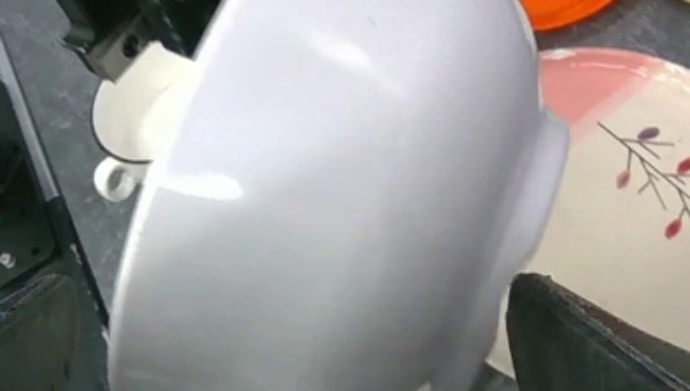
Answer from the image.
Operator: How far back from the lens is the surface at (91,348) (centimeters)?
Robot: 48.6 cm
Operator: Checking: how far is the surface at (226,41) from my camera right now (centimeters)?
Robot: 10.1 cm
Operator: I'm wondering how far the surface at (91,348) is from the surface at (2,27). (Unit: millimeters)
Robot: 335 mm
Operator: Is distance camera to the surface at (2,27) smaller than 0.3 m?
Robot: No
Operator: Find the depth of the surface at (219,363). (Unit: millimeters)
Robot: 105 mm
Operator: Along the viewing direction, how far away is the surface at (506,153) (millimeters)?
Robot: 113 mm
